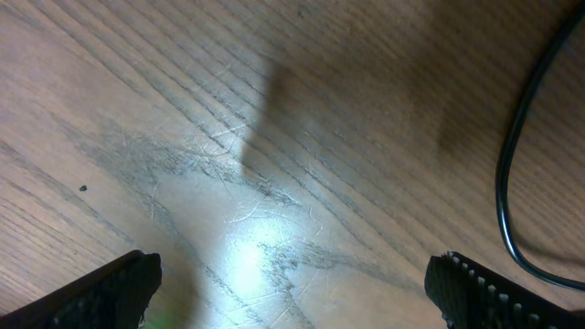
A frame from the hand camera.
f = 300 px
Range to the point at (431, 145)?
about 5.1in

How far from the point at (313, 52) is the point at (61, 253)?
about 7.2in

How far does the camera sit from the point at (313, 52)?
about 4.8in

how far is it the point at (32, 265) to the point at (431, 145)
about 9.3in

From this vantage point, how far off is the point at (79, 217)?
about 6.4in

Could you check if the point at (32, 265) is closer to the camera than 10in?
yes

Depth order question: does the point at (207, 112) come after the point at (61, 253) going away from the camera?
no

